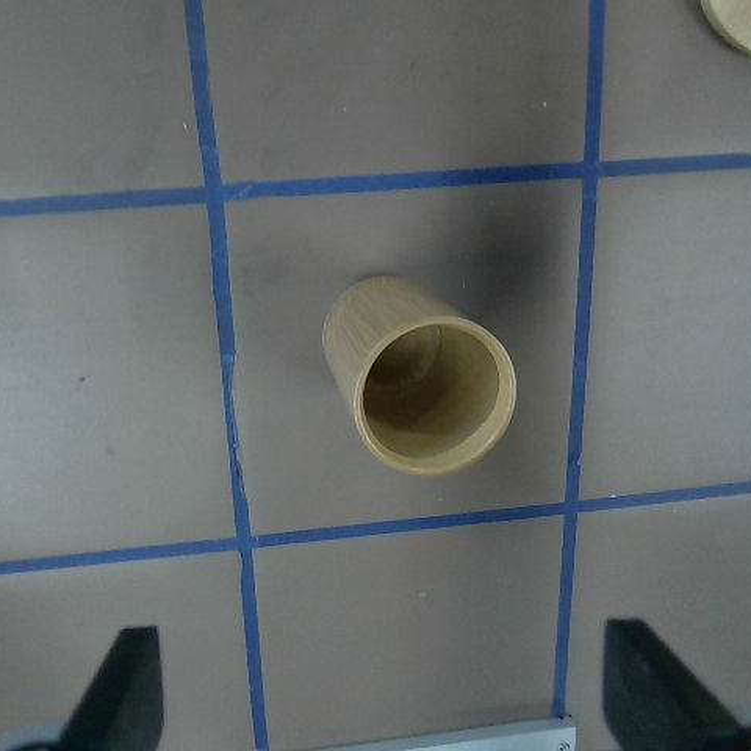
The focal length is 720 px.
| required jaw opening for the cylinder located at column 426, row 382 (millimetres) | 80 |
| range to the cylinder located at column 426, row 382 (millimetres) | 466 |
